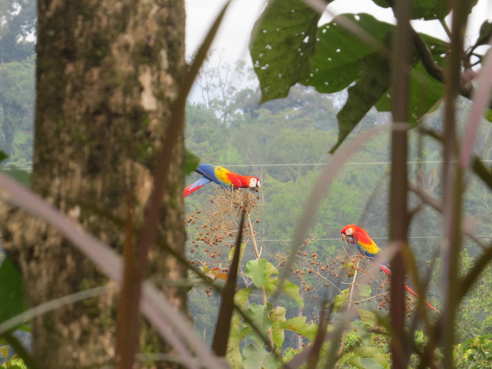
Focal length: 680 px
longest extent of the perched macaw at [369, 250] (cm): 69
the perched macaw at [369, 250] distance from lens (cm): 381
